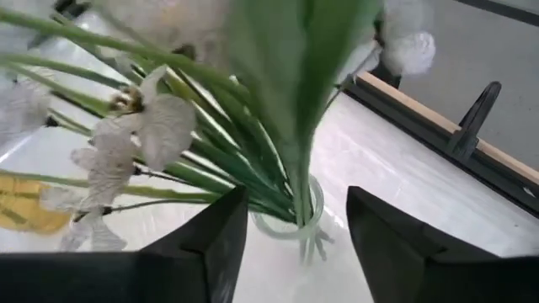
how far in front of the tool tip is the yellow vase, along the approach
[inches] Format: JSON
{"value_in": 7.2}

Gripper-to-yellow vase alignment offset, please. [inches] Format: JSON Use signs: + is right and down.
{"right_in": -12.4, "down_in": 5.1}

